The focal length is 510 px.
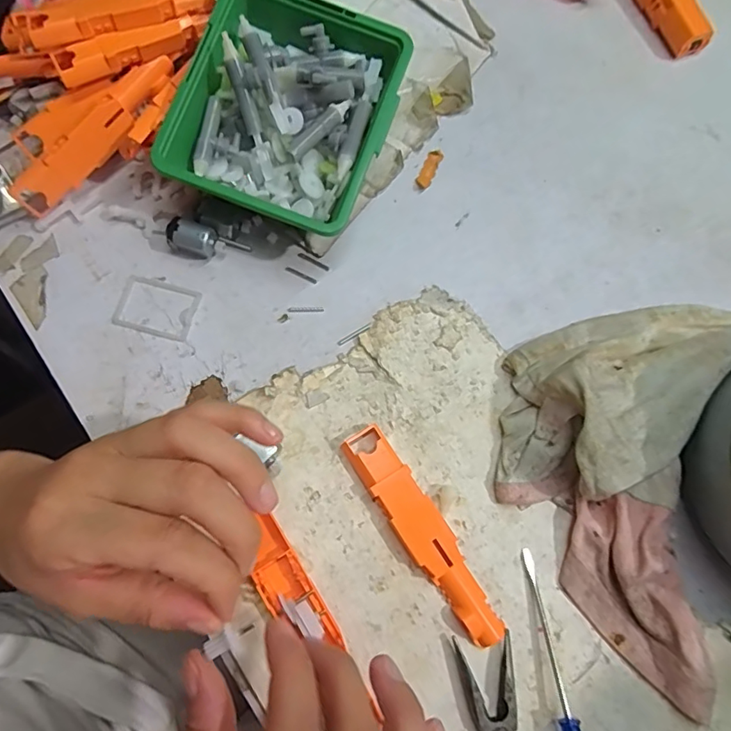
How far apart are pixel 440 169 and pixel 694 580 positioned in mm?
272

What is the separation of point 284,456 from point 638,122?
318 mm

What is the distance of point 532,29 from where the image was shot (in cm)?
37.4

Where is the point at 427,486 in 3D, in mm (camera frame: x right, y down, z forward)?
(32, 65, 273)

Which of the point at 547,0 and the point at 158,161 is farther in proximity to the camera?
the point at 547,0

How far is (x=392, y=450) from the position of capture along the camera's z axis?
0.27m

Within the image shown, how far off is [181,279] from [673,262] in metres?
0.30

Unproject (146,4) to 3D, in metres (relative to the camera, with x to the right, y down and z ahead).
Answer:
(-0.123, -0.201, 0.283)

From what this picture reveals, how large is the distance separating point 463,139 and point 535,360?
0.515 ft

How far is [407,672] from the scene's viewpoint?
24.4cm

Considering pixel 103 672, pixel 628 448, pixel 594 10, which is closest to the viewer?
pixel 628 448

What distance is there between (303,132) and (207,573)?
0.760 feet

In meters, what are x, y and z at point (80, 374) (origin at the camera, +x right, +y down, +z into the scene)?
(-0.160, 0.006, 0.274)

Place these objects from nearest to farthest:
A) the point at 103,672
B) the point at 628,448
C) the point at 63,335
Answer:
1. the point at 628,448
2. the point at 63,335
3. the point at 103,672

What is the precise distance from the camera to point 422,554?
0.25 m

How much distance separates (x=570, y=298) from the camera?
0.31m

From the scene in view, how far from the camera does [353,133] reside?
28.2cm

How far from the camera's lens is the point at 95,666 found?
31.3 centimetres

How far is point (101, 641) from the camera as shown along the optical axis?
334 millimetres

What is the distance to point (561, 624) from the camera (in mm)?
257

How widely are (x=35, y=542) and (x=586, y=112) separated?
392mm

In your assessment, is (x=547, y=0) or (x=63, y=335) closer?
(x=63, y=335)

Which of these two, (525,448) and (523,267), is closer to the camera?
(525,448)
